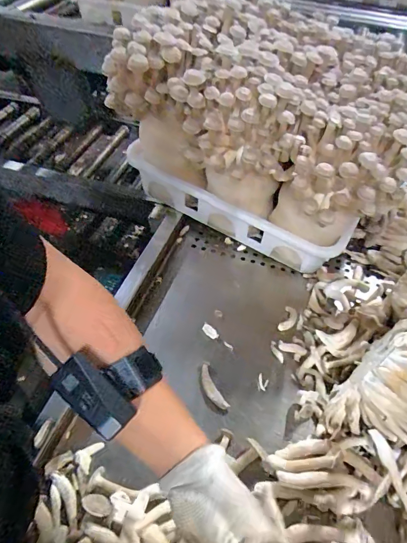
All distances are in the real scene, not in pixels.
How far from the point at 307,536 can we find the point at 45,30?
1552mm

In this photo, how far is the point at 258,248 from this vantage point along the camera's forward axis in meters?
0.732

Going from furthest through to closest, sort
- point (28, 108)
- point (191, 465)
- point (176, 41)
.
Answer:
1. point (28, 108)
2. point (176, 41)
3. point (191, 465)

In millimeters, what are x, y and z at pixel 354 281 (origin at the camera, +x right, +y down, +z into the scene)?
(279, 19, 667)

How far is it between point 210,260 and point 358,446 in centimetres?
42.9

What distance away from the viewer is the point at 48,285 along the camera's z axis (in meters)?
0.341

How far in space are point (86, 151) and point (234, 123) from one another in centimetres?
196.4

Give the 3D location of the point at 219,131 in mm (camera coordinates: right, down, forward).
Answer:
(27, -207, 576)

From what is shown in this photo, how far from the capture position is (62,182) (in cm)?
197.1

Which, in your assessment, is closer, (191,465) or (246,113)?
(191,465)

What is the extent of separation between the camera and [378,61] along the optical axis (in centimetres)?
66.2

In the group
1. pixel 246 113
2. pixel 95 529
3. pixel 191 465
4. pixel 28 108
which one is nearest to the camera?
pixel 191 465

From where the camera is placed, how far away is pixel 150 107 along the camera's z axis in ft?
2.051

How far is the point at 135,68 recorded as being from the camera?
1.860ft

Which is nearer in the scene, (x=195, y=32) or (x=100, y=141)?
(x=195, y=32)

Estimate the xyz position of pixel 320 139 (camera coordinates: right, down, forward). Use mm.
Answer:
(166, -184, 524)

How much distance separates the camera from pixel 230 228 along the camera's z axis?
74.9 centimetres

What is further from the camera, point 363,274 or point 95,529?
point 363,274

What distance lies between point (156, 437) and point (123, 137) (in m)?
2.140

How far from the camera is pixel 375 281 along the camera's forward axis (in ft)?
2.286

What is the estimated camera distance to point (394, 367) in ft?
1.310

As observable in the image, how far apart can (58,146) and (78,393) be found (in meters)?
2.271

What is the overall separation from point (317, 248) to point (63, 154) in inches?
80.76
